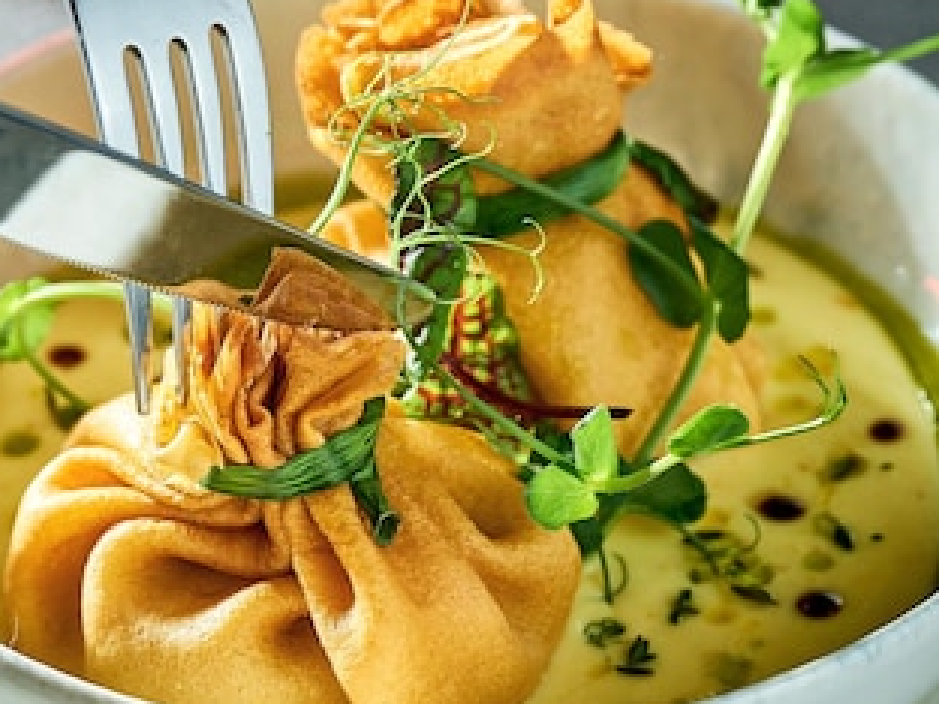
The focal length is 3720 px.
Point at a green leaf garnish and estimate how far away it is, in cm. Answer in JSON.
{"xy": [320, 473], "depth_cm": 47.8}
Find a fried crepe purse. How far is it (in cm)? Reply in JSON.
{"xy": [290, 570], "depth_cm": 49.0}
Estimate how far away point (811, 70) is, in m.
0.55
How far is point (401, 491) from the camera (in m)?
0.49
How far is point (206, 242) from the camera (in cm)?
44.1
